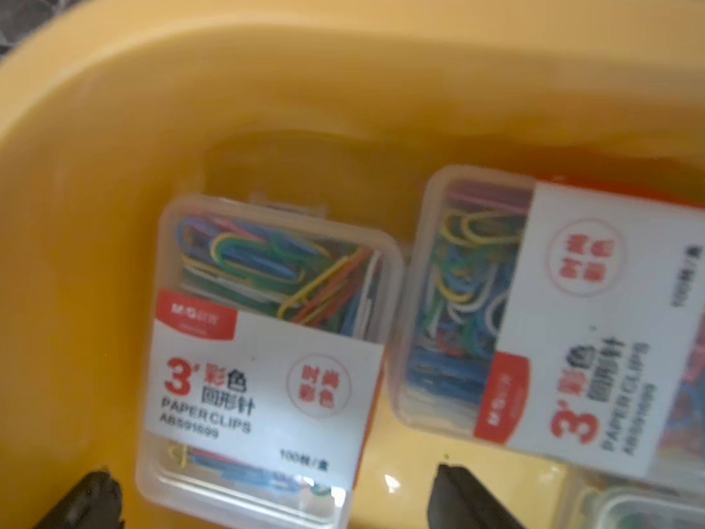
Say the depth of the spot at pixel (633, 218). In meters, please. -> 0.085 meters
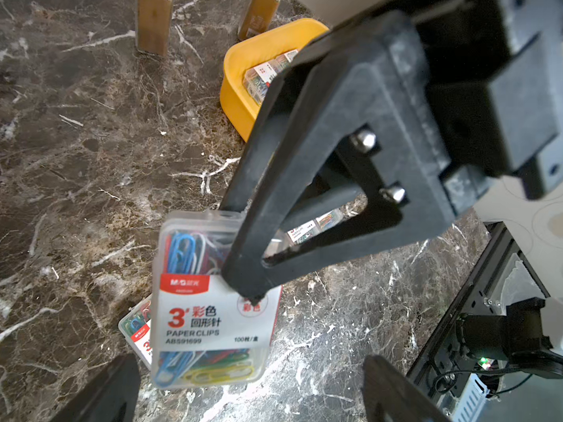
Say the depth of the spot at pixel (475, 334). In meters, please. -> 0.465 meters
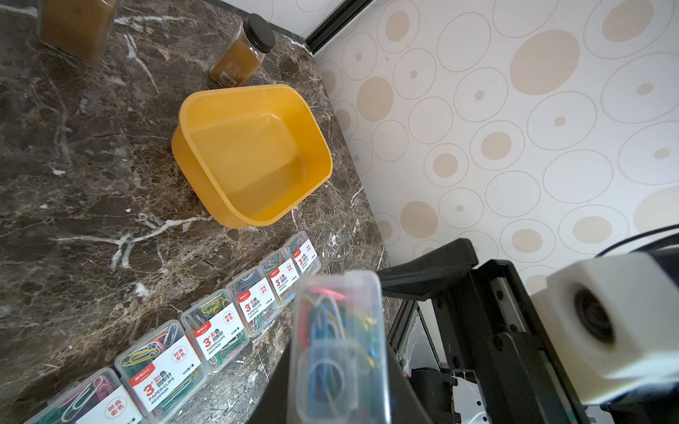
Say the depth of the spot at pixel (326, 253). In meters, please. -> 0.470 meters
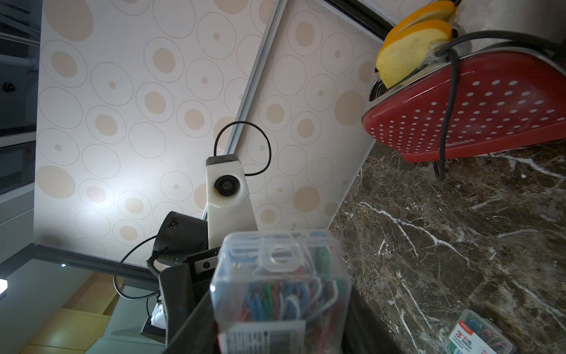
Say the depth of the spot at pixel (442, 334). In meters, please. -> 0.318 meters
